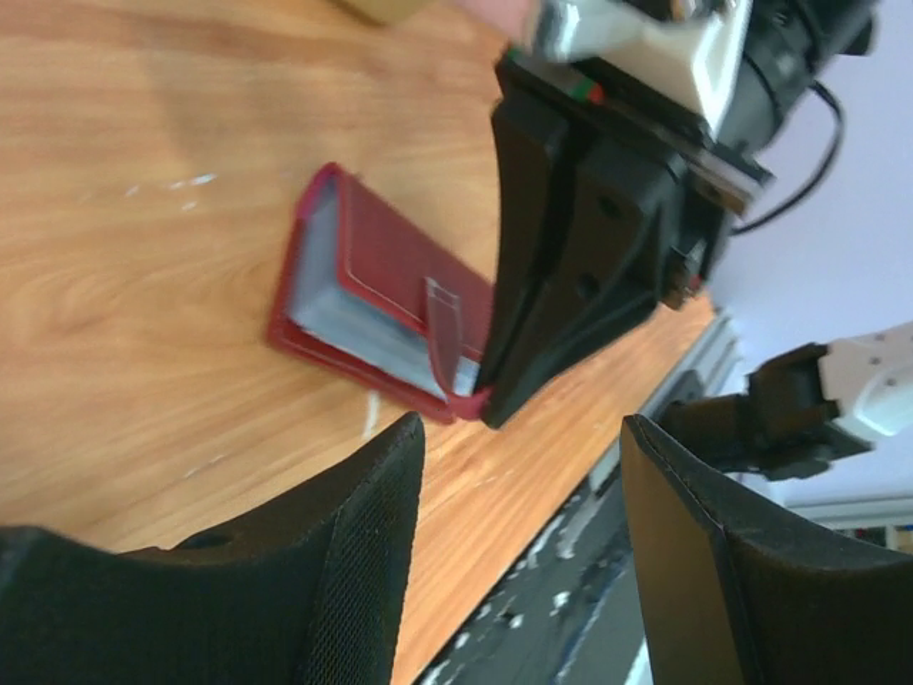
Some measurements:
Q: From the card holder @ (383, 303), is the gripper toward the left or right edge of the image?
A: right
Q: Would a 3.5 cm advance of the gripper push its fingertips past the spot where they're even with the card holder @ (383, 303)? Reply YES or NO.
A: NO
Q: I need the white fleck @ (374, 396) lined up with the gripper without moving the gripper. Should I move it left or right, as it appears in the image?
A: right
Q: If the gripper were moved 20 cm forward, would its fingertips pass beyond the white fleck? Reply YES or NO.
A: YES
